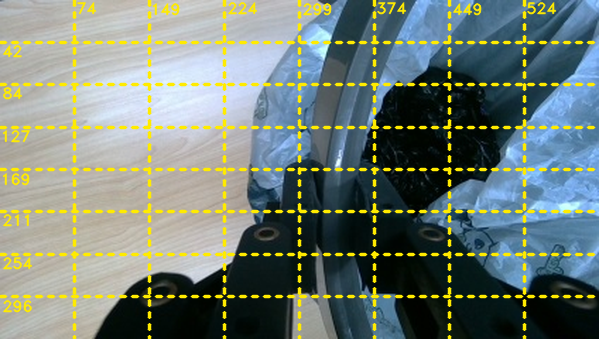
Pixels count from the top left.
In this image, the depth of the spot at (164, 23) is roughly 16.5 inches.
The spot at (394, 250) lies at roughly 3.1 inches from the camera.
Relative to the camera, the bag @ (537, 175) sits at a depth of 7.6 inches.
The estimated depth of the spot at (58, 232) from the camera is 15.6 inches.
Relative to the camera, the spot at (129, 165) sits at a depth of 16.0 inches.
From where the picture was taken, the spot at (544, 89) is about 8.8 inches away.
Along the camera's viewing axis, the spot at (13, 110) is 15.6 inches out.
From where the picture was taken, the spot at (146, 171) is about 16.1 inches away.
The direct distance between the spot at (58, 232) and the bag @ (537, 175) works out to 20.2 inches.
